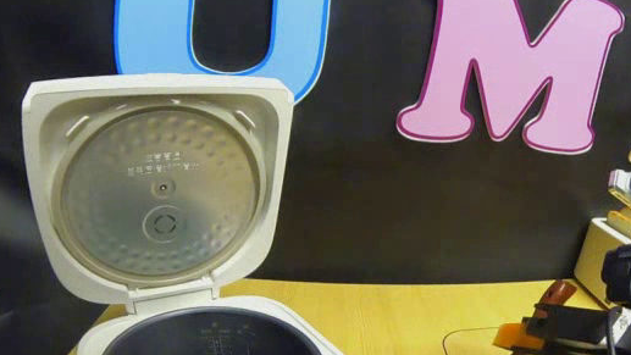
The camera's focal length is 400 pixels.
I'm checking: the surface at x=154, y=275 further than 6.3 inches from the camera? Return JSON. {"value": true}
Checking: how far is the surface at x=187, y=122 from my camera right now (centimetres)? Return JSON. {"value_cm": 32.6}
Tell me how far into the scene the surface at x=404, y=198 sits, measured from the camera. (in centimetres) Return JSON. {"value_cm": 60.9}
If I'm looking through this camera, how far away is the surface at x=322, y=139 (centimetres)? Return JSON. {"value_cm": 55.6}
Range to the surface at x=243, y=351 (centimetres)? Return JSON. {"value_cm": 40.1}
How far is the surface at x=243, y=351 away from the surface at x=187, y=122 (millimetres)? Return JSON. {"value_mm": 290}
